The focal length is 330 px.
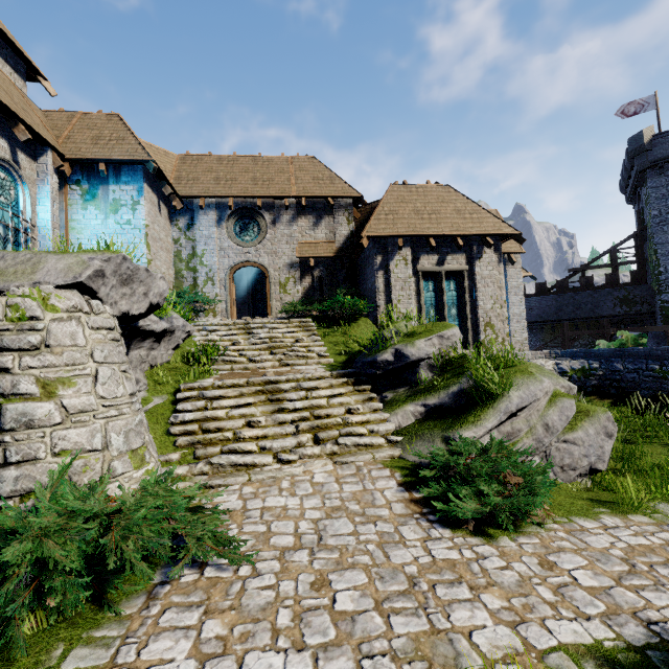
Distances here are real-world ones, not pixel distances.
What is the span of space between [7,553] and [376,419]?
6.41 m

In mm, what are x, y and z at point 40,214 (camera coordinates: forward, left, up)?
(11398, 10027, 4079)

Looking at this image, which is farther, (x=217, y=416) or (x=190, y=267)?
(x=190, y=267)

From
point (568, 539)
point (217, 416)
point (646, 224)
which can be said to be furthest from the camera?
point (646, 224)

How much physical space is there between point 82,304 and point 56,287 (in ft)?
1.31

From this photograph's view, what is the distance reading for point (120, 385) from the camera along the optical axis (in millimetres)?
5000

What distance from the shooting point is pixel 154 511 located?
361 centimetres

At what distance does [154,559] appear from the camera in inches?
161

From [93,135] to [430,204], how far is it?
564 inches

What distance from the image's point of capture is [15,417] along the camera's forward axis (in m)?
4.14

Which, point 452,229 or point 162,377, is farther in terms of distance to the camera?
point 452,229

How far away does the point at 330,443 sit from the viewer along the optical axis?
7.09m

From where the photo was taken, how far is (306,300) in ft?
49.8

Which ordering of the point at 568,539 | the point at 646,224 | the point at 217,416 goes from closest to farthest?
the point at 568,539, the point at 217,416, the point at 646,224

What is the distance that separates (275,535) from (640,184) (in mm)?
43840

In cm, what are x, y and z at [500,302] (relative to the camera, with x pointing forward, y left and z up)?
(1491, -738, 142)

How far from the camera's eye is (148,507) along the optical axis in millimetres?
3496

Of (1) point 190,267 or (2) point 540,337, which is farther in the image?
(2) point 540,337

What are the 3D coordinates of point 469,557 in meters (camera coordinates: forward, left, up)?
(4.20, -1.70, -2.80)

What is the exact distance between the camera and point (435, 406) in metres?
7.84

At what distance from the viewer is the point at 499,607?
11.1ft

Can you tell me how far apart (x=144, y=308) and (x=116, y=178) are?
9611mm

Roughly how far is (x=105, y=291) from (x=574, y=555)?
305 inches
